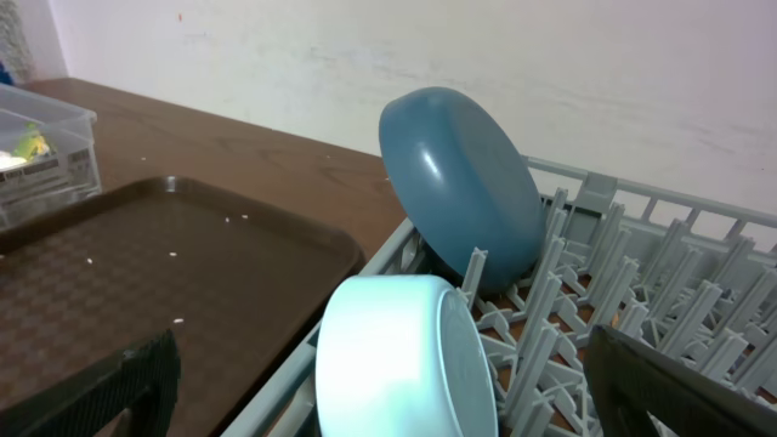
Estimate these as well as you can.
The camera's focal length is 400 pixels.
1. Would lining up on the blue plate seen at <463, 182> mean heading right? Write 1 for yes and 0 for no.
1
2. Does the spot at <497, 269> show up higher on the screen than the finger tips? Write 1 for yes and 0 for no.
1
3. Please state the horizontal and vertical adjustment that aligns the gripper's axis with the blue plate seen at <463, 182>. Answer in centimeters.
right 5.6 cm; down 2.6 cm
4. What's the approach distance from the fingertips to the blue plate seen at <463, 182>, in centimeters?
20.1 cm
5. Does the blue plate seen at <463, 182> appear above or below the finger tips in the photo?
above
